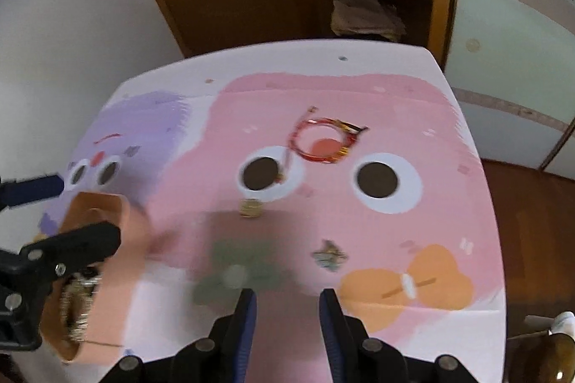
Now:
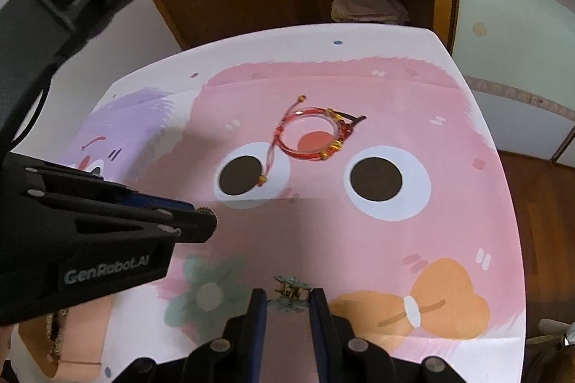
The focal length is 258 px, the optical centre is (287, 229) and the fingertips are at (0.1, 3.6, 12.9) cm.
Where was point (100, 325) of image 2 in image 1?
[122, 308]
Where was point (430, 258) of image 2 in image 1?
[423, 244]
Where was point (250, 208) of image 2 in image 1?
[271, 201]
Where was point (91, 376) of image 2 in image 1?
[109, 359]
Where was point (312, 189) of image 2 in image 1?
[323, 186]
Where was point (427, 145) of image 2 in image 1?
[420, 153]
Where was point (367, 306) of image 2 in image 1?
[372, 281]
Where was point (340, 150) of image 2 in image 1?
[346, 155]
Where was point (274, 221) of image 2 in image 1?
[292, 212]
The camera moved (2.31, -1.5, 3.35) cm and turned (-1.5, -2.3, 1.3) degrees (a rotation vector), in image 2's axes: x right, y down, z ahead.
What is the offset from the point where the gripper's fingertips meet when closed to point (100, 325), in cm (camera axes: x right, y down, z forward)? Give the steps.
Match in image 1: (122, 308)
Lens distortion: too large to triangulate
Estimated depth: about 17.9 cm
Right of the camera: about -17.2 cm
Down from the camera: about 8.9 cm
From the fingertips = (right, down, depth) - fingertips = (-17.2, 8.9, 17.9) - (0.1, 3.6, 12.9) = (-17.3, 5.3, 5.0) cm
Between the fingers? no
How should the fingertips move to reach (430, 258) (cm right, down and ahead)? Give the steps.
Match in image 1: (423, 244)
Lens distortion: too large to triangulate
Estimated depth: about 15.4 cm
Right of the camera: about 9.7 cm
Down from the camera: about 2.0 cm
From the fingertips = (right, down, depth) - fingertips = (9.7, 2.0, 15.4) - (0.1, 3.6, 12.9) = (9.6, -1.6, 2.5) cm
Between the fingers? no
